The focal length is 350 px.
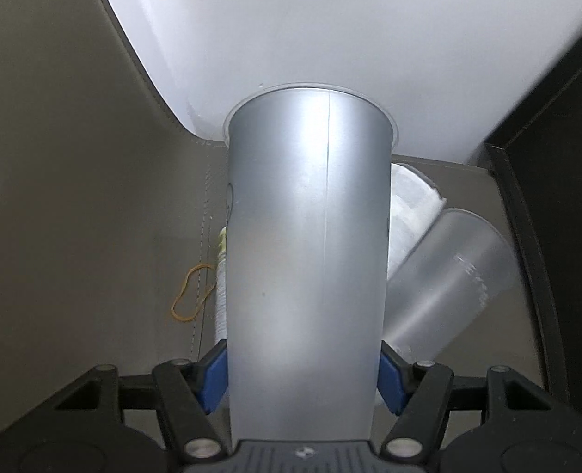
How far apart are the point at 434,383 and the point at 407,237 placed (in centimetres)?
17.6

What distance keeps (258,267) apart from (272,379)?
0.037m

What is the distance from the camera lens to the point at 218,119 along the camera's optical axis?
370 millimetres

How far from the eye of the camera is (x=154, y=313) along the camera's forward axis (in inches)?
9.37

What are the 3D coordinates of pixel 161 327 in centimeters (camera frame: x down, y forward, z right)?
(6.8, 24.0, -9.9)

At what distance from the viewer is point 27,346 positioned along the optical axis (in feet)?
0.431

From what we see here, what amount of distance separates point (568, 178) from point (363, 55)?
244 mm

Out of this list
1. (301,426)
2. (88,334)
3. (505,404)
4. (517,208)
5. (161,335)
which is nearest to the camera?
(505,404)

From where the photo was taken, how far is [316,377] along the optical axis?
101 millimetres

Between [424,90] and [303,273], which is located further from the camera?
[424,90]

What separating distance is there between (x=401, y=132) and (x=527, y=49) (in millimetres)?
185

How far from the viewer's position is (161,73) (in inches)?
11.58

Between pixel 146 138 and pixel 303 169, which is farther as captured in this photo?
pixel 146 138

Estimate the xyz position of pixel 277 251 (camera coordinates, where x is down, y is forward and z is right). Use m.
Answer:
(0.005, 0.107, -0.004)

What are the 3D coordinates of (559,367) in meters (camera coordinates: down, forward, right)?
(0.122, 0.235, 0.258)

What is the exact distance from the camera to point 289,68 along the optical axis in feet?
1.027

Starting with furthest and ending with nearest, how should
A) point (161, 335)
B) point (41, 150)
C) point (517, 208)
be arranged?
point (517, 208), point (161, 335), point (41, 150)

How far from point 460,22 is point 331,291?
29.8 cm

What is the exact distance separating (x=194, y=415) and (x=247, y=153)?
0.085 metres

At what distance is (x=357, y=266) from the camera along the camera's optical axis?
4.22 inches

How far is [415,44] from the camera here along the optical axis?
0.276m

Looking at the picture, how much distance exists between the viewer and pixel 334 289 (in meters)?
0.105

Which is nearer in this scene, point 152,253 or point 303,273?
point 303,273
